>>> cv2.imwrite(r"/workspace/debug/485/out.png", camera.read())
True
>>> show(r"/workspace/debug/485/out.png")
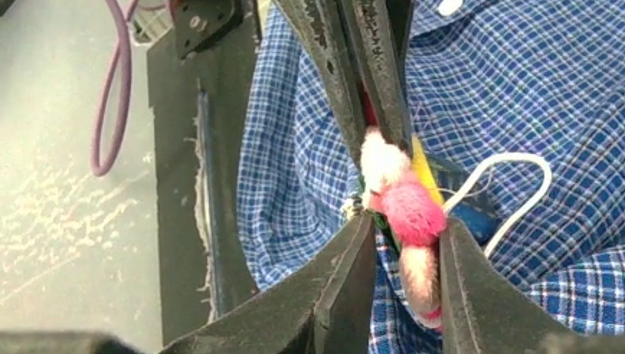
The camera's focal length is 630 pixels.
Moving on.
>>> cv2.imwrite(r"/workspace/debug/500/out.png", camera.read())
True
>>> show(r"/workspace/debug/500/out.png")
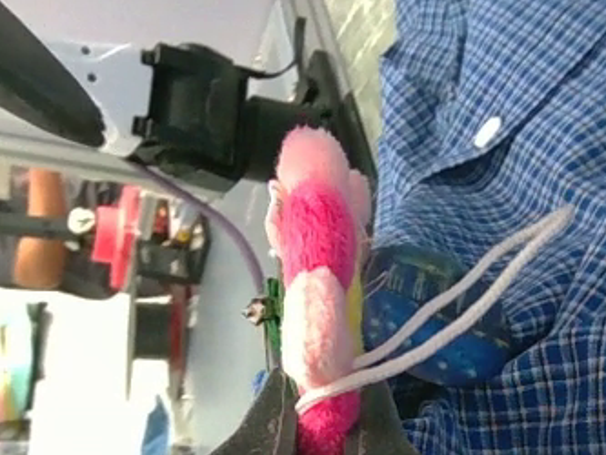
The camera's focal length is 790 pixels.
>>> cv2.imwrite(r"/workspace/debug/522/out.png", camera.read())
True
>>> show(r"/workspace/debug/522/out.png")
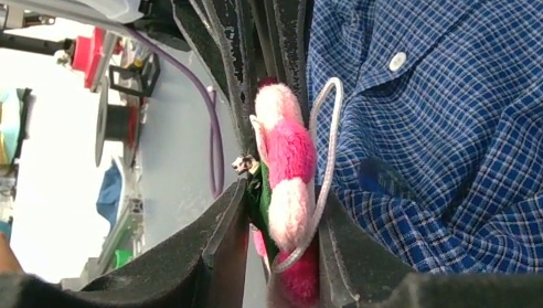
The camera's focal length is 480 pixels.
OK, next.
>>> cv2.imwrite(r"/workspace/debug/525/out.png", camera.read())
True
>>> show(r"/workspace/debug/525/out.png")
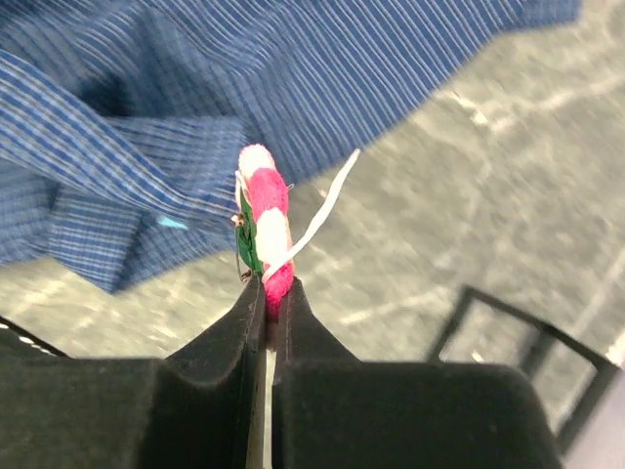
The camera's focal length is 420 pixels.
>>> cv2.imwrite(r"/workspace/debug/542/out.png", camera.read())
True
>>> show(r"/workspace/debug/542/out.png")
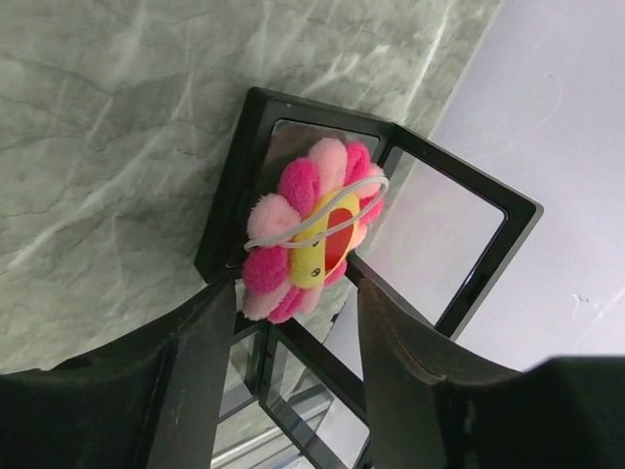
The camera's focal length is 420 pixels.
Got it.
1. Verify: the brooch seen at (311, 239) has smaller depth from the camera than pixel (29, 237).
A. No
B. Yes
A.
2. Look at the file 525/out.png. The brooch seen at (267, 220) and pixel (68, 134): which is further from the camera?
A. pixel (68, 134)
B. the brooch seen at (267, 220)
A.
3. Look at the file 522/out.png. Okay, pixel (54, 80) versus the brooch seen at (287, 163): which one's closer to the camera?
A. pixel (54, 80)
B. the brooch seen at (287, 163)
B.
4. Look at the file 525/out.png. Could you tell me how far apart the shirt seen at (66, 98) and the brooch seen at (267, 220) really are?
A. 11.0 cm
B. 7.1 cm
A.
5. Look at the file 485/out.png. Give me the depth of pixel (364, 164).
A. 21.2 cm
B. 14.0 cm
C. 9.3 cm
B.
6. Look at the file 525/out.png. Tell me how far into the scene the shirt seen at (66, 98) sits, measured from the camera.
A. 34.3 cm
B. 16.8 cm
B.
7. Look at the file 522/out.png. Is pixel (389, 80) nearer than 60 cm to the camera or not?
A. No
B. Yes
B.
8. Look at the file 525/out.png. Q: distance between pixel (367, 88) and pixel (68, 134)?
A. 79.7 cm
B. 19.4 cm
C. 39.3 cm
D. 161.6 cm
B.
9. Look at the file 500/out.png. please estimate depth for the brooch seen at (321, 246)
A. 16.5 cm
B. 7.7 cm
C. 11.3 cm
C.
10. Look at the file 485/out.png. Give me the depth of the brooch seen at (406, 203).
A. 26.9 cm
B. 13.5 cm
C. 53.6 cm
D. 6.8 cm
B.
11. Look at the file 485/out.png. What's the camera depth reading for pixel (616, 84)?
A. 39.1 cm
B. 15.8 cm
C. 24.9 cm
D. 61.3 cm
C.
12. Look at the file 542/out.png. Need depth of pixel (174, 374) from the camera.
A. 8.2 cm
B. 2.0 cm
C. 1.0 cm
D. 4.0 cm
A.
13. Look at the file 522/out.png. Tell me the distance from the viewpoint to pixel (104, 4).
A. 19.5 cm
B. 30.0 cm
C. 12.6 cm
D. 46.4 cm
D.
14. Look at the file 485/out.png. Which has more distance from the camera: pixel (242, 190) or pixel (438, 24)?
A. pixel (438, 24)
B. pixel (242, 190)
B.
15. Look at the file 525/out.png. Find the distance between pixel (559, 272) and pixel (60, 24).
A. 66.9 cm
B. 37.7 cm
B.
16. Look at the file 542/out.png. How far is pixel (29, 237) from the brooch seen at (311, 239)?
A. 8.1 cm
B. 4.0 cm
A.
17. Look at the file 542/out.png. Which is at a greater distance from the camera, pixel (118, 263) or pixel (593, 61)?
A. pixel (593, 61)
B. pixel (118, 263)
A.
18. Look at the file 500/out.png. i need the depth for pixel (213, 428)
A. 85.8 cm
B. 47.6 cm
A.
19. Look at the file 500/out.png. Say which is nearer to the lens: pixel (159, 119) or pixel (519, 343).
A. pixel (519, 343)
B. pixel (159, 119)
A.
